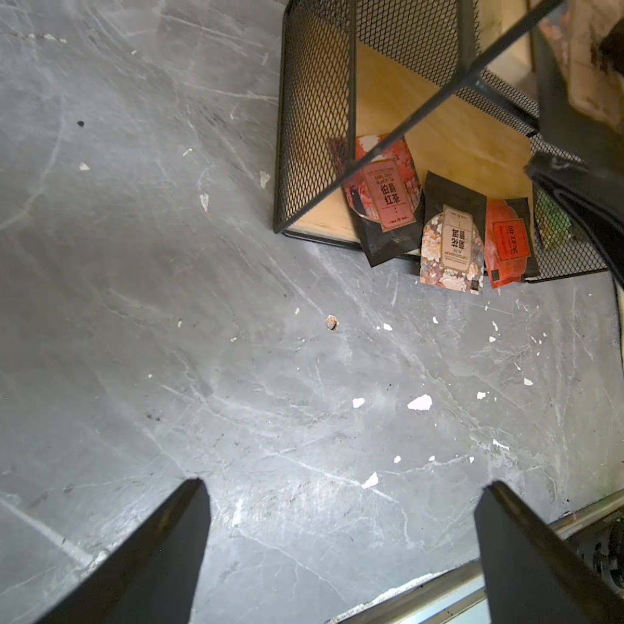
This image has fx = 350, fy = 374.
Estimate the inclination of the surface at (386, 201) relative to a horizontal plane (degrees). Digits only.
4

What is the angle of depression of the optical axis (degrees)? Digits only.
62

